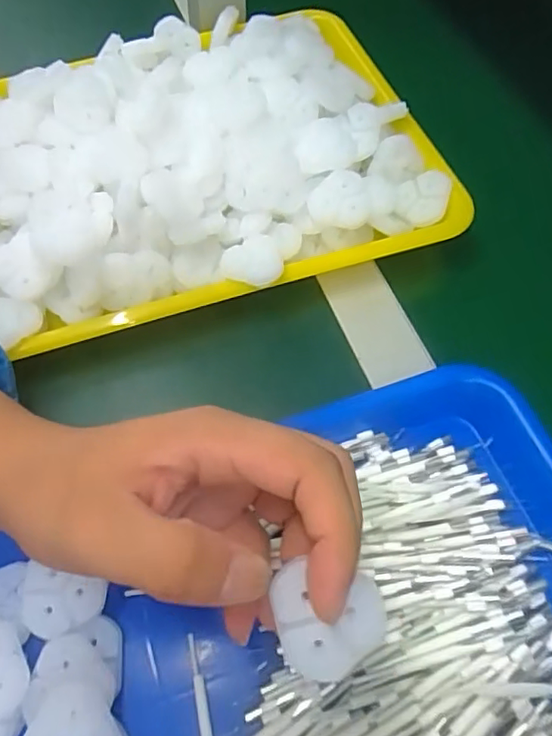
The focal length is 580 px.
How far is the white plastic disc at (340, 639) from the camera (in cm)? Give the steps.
Endpoints: (305, 560), (305, 679)
Actual span: about 4.0 cm
Apparent span = 679 - 560 = 119 px
Distance = focal length * actual span / apparent span = 580 * 4.0 / 119 = 19.5 cm
